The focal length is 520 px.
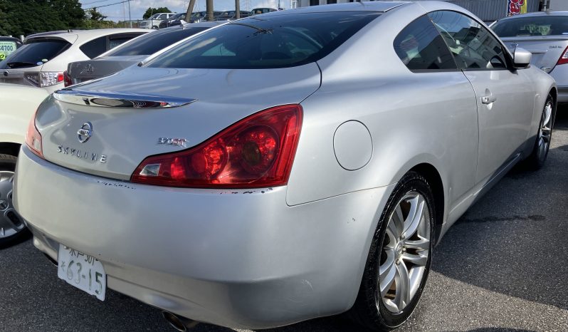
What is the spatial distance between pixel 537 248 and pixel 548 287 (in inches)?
20.4

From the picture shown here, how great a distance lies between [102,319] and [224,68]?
131 centimetres

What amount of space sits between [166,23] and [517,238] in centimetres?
3309

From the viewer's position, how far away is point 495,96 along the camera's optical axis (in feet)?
9.99

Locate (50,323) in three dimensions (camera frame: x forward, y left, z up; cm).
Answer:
(245, 110, -74)

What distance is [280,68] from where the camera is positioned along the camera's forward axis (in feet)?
7.13

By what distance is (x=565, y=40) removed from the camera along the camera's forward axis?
6363 mm

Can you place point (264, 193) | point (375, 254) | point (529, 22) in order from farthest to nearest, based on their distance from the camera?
point (529, 22)
point (375, 254)
point (264, 193)

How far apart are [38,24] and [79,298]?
1636 inches

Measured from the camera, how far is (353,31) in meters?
2.42

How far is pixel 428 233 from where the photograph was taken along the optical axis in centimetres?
245

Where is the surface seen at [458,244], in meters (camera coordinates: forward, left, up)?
(3.21, -1.08, -0.48)

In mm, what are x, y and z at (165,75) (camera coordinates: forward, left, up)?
(2318, 529, 405)

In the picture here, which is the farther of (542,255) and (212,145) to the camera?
(542,255)

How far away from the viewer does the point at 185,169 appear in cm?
172

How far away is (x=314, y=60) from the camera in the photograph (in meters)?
2.20

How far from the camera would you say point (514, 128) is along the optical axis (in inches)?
138

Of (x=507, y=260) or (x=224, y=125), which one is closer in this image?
(x=224, y=125)

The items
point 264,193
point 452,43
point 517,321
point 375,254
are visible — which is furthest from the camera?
point 452,43

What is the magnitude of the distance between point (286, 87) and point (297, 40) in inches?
26.7

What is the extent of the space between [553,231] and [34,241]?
10.0 ft

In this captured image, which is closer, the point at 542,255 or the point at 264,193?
the point at 264,193

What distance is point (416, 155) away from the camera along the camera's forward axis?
84.7 inches
